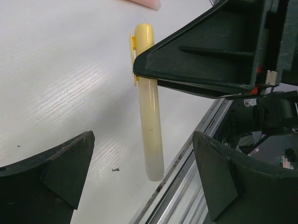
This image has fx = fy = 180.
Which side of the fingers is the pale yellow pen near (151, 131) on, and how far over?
Right by 0.007 meters.

